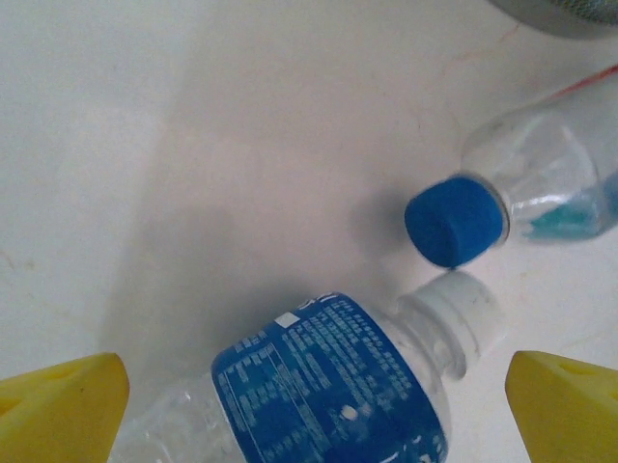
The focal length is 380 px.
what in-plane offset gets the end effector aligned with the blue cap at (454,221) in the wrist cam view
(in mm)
Right 46 millimeters, then up 20 millimeters.

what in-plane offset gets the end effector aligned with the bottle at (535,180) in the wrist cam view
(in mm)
Right 77 millimeters, then up 30 millimeters.

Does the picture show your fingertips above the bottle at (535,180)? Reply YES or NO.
NO.

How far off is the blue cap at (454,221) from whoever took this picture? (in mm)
126 millimeters.

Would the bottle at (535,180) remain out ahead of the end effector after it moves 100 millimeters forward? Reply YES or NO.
NO.

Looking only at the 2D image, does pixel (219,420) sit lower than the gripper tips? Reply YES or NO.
YES.

